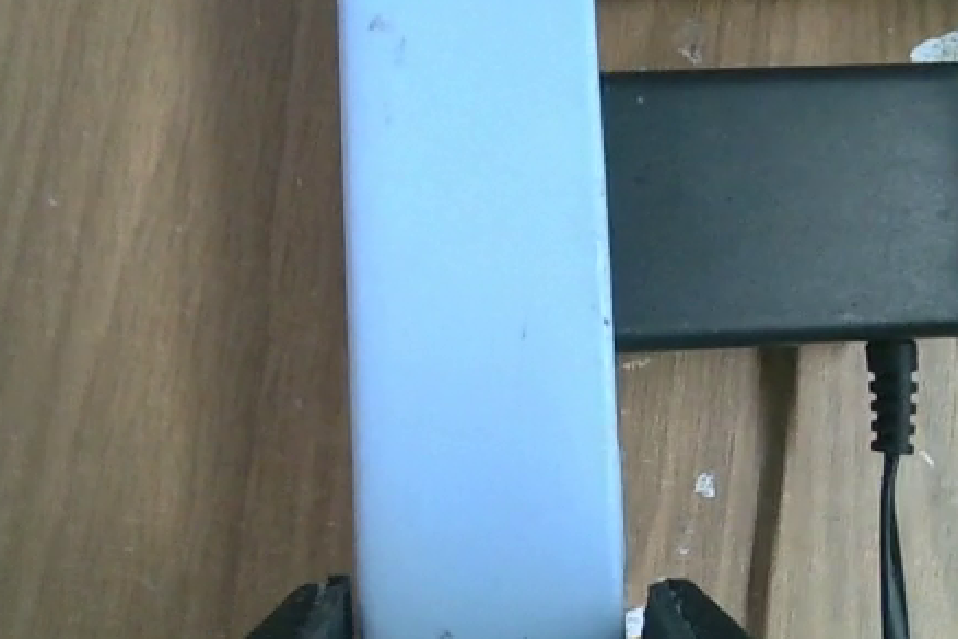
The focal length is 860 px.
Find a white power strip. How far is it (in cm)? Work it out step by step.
Pixel: (488, 504)
Edges: (349, 324), (610, 314)
Span in the image = √((610 − 349)² + (324 − 314)²) = 261 px
Actual span ≈ 2.6 cm
Depth = focal length × actual span / span in the image = 860 × 2.6 / 261 = 8.6 cm
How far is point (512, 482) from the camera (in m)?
0.084
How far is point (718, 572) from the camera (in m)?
0.128
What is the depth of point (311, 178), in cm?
13.5
